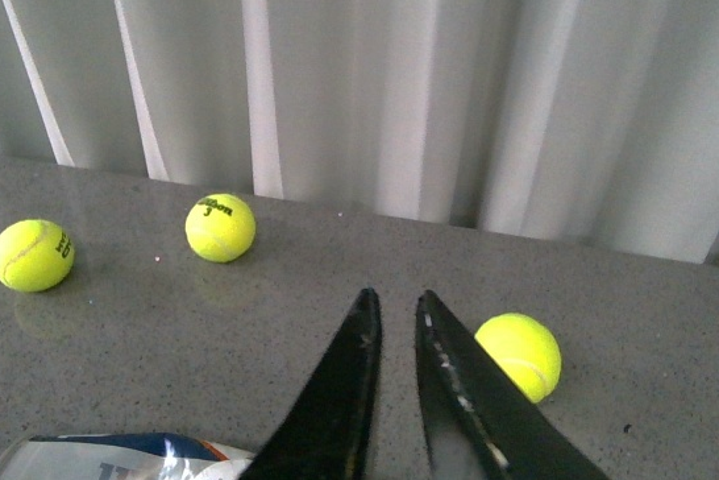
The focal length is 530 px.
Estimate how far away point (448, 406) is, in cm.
7.6
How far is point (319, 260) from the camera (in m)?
0.559
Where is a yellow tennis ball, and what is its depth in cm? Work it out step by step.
Position in the image: (33, 252)
Edges: (32, 220), (32, 292)
Apparent size = 292 - 220 = 72 px
Real size ≈ 6.6 cm
Depth = focal length · real size / apparent size = 530 · 6.6 / 72 = 48.6 cm
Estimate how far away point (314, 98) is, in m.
0.577
